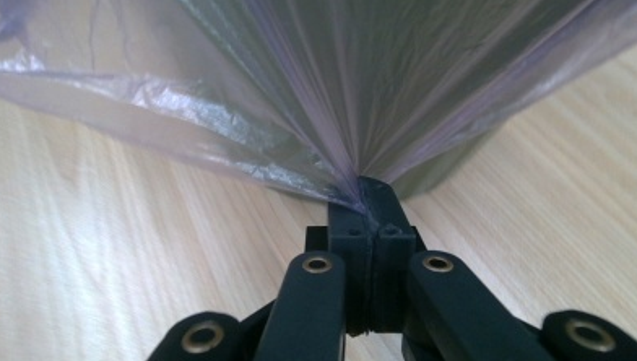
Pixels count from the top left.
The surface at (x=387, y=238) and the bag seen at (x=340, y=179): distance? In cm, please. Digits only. 4.5
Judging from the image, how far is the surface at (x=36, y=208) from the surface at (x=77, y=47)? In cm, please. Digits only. 8.8
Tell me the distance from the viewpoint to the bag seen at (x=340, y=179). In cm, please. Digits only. 11.9
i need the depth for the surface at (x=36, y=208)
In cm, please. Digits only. 14.7
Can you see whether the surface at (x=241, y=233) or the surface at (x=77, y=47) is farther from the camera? surface at (x=77, y=47)
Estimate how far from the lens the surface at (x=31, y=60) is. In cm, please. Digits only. 18.0
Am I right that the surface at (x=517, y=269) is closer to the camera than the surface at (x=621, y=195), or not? yes
